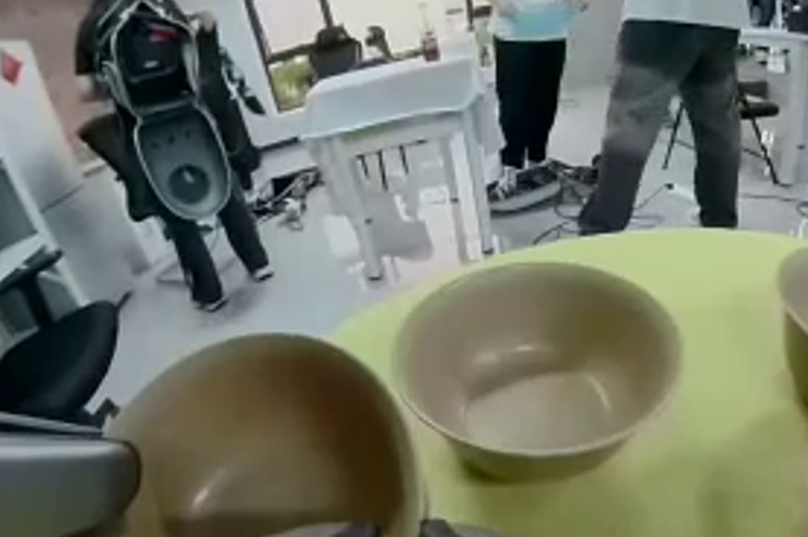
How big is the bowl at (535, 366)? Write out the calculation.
Physical size ~ 10.3 cm
Opposite edges: (458, 281), (619, 442)
Size in the image = sqrt((619 - 458)**2 + (442 - 281)**2) = 228 px
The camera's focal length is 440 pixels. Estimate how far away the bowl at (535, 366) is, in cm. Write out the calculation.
Distance = focal length * physical size / size in the image = 440 * 10.3 / 228 = 19.9 cm
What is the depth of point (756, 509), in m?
0.135
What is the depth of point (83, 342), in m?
1.029
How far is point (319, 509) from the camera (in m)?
0.141
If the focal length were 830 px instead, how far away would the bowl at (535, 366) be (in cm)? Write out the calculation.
Distance = focal length * physical size / size in the image = 830 * 10.3 / 228 = 37.5 cm
